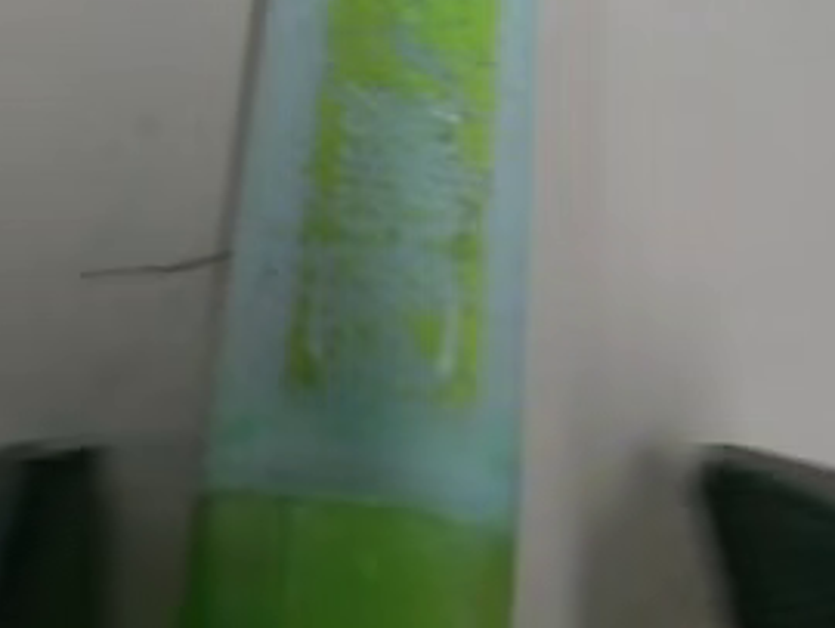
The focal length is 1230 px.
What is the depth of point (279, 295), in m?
0.091
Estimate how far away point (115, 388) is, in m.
0.102
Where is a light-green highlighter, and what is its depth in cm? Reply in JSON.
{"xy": [372, 549], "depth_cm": 8.4}
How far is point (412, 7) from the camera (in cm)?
10.1
